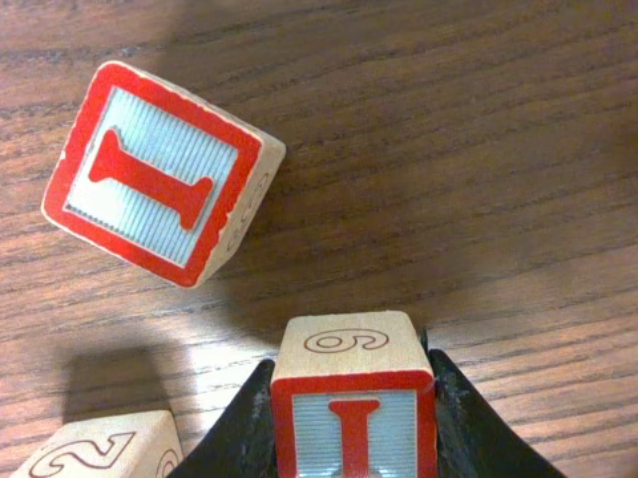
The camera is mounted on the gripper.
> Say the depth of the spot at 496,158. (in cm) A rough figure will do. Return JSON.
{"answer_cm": 10}
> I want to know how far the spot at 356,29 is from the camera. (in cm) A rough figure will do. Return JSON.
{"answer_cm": 10}
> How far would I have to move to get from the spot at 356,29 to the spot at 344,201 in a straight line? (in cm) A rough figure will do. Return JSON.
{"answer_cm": 4}
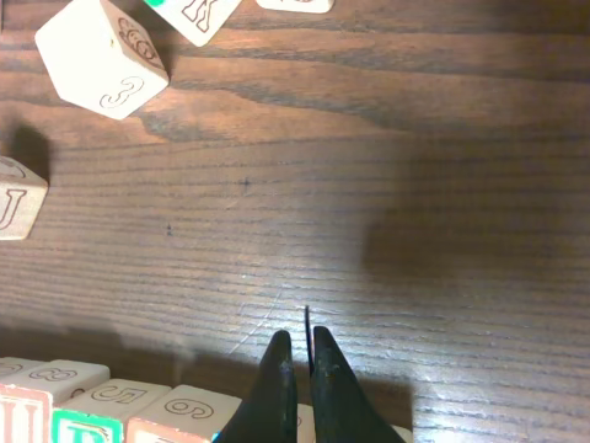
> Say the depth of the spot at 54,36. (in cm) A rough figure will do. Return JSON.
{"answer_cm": 14}
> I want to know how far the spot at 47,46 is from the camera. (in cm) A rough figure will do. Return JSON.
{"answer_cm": 15}
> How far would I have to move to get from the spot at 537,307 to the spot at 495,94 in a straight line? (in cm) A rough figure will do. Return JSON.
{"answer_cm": 7}
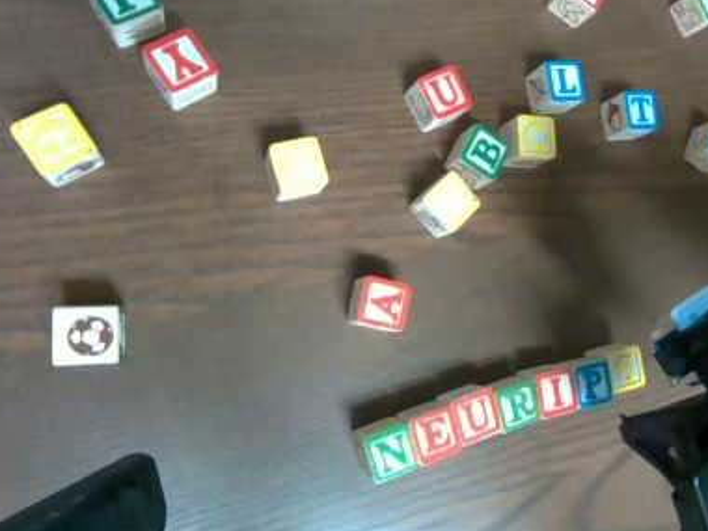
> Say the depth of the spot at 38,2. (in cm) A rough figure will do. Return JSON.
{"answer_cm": 38}
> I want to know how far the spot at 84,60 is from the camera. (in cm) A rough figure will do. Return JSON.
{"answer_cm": 38}
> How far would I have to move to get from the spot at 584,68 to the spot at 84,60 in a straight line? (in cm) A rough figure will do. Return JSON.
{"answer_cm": 35}
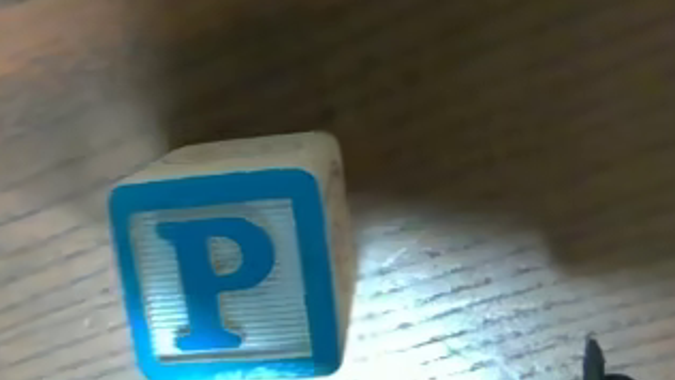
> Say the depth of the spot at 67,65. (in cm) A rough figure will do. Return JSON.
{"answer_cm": 12}
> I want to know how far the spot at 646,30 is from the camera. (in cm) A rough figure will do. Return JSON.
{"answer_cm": 11}
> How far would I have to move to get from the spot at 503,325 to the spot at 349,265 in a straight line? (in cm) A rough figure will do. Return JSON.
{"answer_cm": 3}
